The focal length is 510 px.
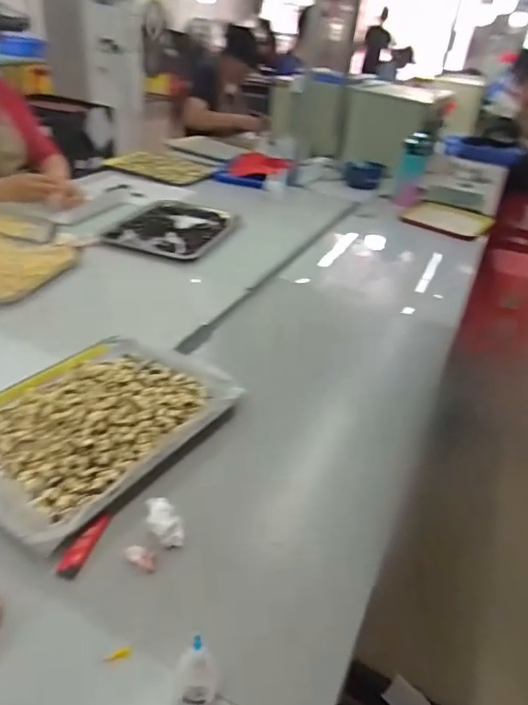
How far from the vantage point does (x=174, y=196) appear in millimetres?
1528

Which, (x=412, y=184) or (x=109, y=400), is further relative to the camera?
(x=412, y=184)

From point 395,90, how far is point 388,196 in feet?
2.07

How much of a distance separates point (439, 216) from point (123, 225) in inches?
39.02

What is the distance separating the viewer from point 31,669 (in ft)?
1.42

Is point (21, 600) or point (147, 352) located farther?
point (147, 352)

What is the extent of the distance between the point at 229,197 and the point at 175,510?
123.0cm

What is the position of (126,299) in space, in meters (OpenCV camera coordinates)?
(-0.287, -0.111, 1.059)

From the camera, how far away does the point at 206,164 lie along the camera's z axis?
1.77 meters

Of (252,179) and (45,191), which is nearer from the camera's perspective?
(45,191)

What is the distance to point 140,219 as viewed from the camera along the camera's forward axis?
1311 millimetres

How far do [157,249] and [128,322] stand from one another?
0.24m

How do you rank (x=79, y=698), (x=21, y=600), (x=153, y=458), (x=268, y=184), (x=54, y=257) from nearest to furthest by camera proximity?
(x=79, y=698)
(x=21, y=600)
(x=153, y=458)
(x=54, y=257)
(x=268, y=184)

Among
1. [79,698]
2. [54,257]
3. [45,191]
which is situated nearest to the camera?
[79,698]

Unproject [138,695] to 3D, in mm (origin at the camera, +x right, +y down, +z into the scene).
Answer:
(-105, 288, 426)

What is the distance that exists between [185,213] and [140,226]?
0.21 m

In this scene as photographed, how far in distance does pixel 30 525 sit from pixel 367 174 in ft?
5.56

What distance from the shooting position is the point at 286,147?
6.461 ft

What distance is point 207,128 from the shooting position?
2.25m

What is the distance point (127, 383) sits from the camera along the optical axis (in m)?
0.74

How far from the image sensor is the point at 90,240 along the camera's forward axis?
1198 millimetres

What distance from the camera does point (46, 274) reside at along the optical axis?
1000 mm

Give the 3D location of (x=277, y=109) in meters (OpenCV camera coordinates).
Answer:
(0.051, -0.955, 1.989)
